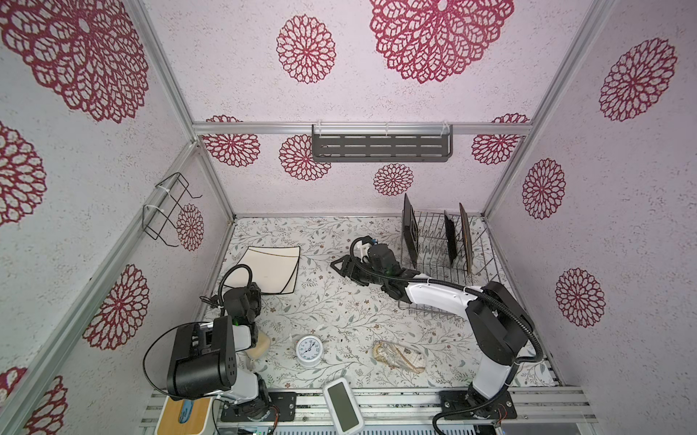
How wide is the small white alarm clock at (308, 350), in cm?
8.6
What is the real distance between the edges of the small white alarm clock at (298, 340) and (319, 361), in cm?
8.9
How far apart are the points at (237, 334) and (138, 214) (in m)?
0.429
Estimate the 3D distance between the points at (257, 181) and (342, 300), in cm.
60.7
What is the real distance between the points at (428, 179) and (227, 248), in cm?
89.2
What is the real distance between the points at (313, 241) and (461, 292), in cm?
70.8
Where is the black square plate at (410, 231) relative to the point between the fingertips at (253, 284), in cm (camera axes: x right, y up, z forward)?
54.2, 18.5, -1.6
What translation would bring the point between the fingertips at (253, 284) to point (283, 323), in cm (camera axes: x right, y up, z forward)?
11.0, -13.0, -2.3
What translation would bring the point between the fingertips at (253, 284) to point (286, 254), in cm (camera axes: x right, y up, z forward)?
8.6, 9.8, 13.8
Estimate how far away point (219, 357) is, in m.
0.456
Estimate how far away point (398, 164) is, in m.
1.093
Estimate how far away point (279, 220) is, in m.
1.219
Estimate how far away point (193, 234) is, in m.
0.989
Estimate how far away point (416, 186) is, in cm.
117.6
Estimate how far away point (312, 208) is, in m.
1.258
